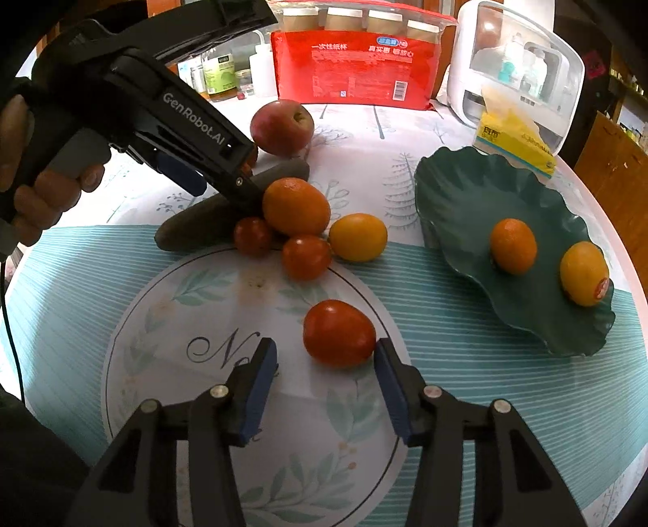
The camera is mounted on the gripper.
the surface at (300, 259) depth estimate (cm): 13.8
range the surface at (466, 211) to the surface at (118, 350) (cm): 29.7
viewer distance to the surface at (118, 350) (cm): 12.3
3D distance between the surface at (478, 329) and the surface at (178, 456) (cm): 19.3
